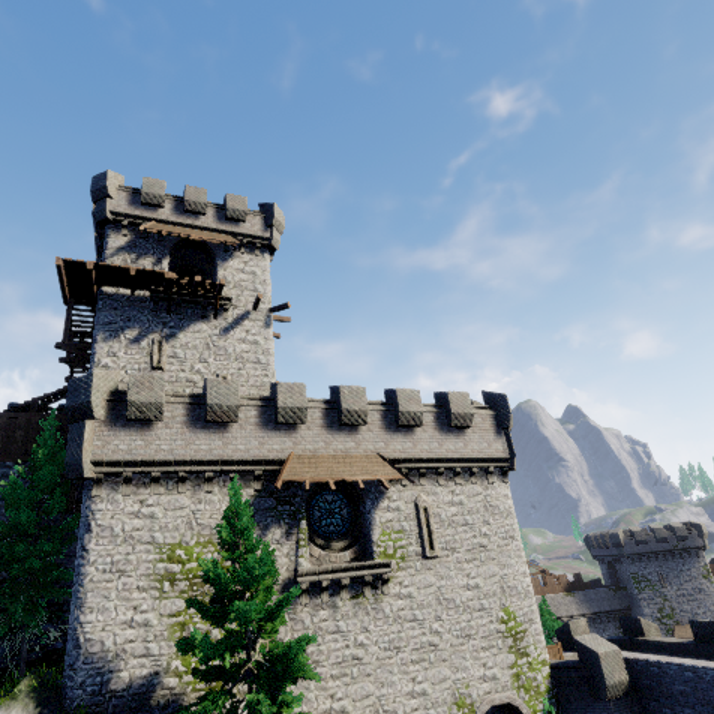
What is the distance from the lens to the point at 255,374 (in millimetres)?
27695

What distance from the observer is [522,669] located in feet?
69.5

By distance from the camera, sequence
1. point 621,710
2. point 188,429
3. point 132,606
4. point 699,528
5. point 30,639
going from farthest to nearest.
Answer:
point 699,528 → point 30,639 → point 621,710 → point 188,429 → point 132,606

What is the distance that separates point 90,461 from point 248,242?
1817cm

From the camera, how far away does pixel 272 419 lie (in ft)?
68.2

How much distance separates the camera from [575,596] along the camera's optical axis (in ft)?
205

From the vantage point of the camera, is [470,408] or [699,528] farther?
[699,528]

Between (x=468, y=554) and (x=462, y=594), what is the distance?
179 centimetres

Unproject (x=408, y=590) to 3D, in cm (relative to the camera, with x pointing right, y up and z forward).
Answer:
(218, -1004, 2055)

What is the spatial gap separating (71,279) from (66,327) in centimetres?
277

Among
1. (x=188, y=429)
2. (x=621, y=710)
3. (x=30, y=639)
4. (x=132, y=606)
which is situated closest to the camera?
(x=132, y=606)

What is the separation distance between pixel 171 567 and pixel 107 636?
280 centimetres

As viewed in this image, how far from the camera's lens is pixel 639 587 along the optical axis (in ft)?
205

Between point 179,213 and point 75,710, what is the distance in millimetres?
25157

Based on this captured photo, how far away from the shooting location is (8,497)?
2173 cm

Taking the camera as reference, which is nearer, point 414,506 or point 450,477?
point 414,506

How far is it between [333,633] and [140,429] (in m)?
11.0

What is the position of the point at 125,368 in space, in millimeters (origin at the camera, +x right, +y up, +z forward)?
(-12270, -613, 24749)

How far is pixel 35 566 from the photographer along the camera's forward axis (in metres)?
20.2

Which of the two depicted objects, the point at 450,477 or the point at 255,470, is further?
the point at 450,477

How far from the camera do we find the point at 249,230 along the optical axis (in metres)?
31.3

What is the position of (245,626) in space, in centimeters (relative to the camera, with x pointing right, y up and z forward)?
(-316, -757, 1320)

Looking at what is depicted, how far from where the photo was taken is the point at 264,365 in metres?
28.2
